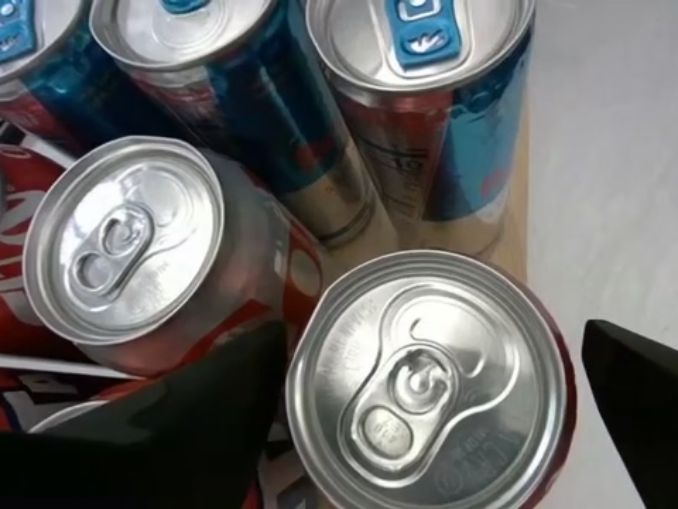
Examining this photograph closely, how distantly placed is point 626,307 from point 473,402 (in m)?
0.30

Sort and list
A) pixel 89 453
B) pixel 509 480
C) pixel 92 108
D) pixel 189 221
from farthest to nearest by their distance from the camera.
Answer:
pixel 92 108, pixel 189 221, pixel 509 480, pixel 89 453

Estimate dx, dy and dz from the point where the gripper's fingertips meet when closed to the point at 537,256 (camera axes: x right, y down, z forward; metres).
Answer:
(0.136, -0.019, 0.241)

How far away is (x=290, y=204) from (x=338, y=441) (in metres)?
0.11

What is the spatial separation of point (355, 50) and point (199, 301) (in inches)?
2.65

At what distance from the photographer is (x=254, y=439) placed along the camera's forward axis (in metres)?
0.09

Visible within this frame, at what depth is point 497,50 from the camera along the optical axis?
9.4 centimetres

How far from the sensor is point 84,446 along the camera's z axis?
0.05 meters

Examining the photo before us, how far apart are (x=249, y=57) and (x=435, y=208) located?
70mm

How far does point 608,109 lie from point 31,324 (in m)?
0.42

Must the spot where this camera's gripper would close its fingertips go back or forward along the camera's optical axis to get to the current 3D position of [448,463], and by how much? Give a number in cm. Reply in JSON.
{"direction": "back", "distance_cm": 2.6}

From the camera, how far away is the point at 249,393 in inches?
3.43

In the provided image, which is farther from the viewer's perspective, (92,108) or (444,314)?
(92,108)

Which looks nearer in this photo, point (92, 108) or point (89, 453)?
point (89, 453)

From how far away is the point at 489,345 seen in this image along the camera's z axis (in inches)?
3.46

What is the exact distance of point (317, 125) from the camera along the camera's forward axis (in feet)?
0.50

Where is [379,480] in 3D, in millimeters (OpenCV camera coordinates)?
(8, 42, 84)

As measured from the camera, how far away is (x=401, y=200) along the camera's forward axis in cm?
14.9

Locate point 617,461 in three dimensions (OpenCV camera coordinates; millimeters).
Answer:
(192, 143, 293)

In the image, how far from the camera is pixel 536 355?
8.5 cm

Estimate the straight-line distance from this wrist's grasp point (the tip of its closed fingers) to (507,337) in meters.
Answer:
0.02

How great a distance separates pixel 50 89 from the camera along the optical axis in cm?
13.4

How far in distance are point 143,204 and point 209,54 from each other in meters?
0.04

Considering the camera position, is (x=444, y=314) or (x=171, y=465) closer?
(x=171, y=465)

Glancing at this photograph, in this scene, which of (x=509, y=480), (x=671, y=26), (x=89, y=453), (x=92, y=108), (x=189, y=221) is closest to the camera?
(x=89, y=453)

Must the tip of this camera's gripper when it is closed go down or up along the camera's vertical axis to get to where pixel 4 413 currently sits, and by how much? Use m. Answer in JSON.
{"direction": "down", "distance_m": 0.021}

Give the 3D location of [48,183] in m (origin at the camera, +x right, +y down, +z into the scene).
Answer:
(-0.084, -0.021, 0.143)
